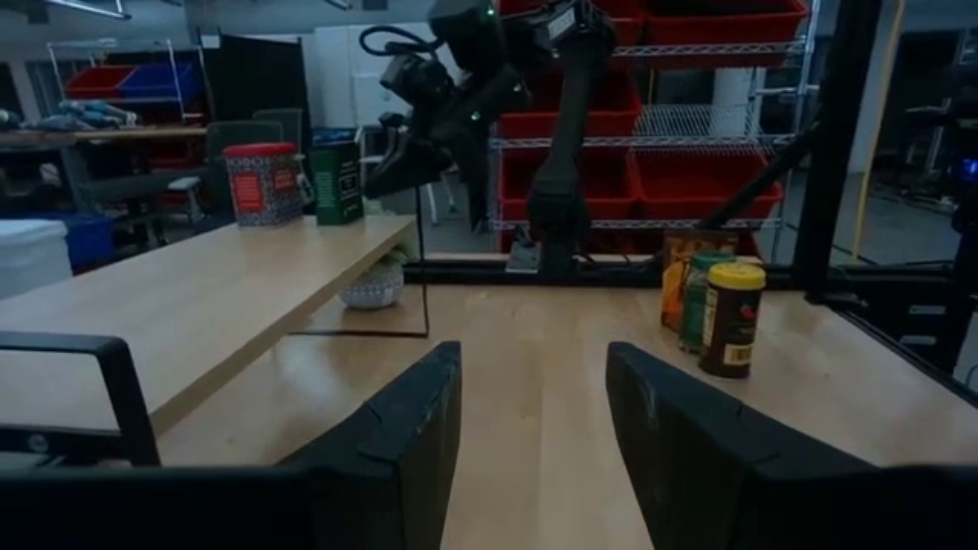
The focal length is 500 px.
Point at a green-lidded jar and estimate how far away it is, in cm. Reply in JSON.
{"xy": [705, 260], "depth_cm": 51.7}
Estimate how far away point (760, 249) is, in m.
2.20
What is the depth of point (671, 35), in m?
1.82
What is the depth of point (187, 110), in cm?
369.4
